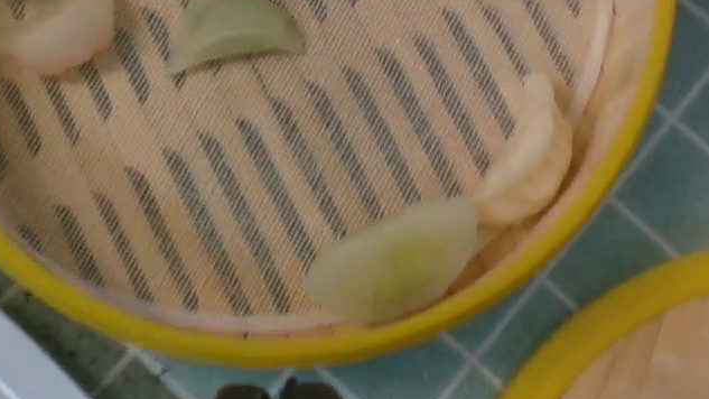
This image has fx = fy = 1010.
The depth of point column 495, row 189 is 34.1 centimetres.
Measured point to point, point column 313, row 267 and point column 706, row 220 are 16.0 centimetres apart.
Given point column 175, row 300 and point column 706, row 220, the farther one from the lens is point column 706, row 220.
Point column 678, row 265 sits 38.0 centimetres from the camera.
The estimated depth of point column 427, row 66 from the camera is 36.7 centimetres.
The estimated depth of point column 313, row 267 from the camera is 33.4 centimetres.
